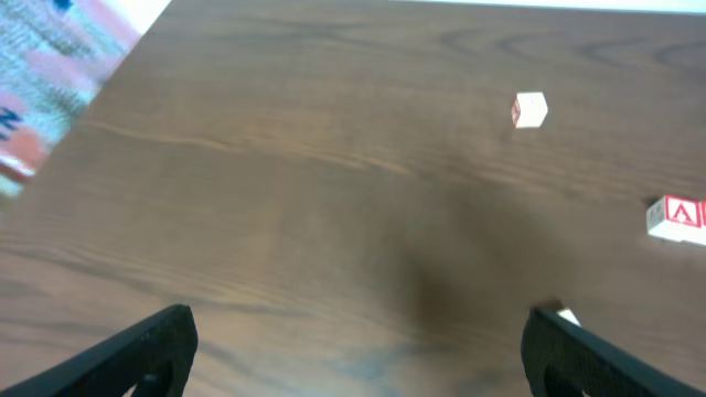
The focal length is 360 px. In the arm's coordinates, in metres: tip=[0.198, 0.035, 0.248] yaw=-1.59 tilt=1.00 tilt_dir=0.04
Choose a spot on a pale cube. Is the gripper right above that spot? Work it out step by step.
Pale cube: at (531, 109)
Where the gripper would land: (377, 386)
Gap right in the picture ≈ 0.188 m
Gap up in the picture ≈ 0.287 m
Picture right, in the arm's axes = (cos(yaw), sin(yaw)) = (cos(-1.59), sin(-1.59)) = (-0.019, -1.000)
Picture up, in the arm's axes = (-sin(yaw), cos(yaw)) = (1.000, -0.019)
Move = gap right × picture right + gap up × picture up = 0.188 × (-0.019, -1.000) + 0.287 × (1.000, -0.019) = (0.283, -0.193) m
Goal = tip + move = (0.198, 0.035) + (0.283, -0.193) = (0.481, -0.158) m
Length of the move = √(0.283² + (-0.193)²) = 0.343 m
Lined up (within 0.02 m)? 0.343 ≥ 0.02, so no
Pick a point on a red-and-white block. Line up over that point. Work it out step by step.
Red-and-white block: at (675, 214)
Where the gripper would land: (377, 386)
Gap right in the picture ≈ 0.287 m
Gap up in the picture ≈ 0.143 m
Picture right, in the arm's axes = (cos(yaw), sin(yaw)) = (cos(-1.59), sin(-1.59)) = (-0.019, -1.000)
Picture up, in the arm's axes = (-sin(yaw), cos(yaw)) = (1.000, -0.019)
Move = gap right × picture right + gap up × picture up = 0.287 × (-0.019, -1.000) + 0.143 × (1.000, -0.019) = (0.138, -0.290) m
Goal = tip + move = (0.198, 0.035) + (0.138, -0.290) = (0.336, -0.255) m
Length of the move = √(0.138² + (-0.290)²) = 0.321 m
Already lined up (within 0.02 m)? 0.321 ≥ 0.02, so no
